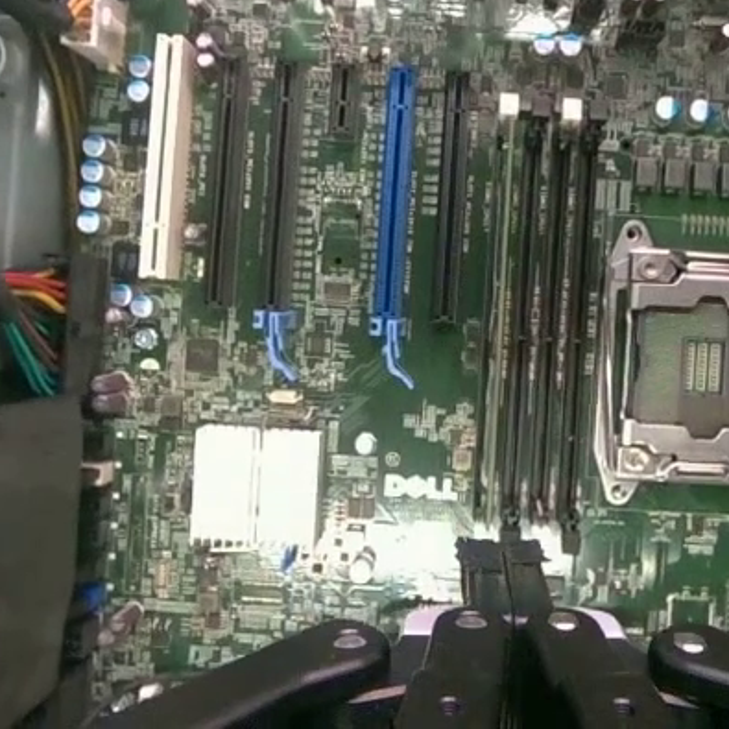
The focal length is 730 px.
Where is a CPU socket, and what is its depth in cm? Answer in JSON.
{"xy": [702, 346], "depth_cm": 26.3}
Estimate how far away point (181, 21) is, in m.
0.267
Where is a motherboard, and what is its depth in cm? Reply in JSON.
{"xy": [547, 248], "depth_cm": 26.4}
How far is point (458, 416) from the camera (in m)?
0.264
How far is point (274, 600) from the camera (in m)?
0.263
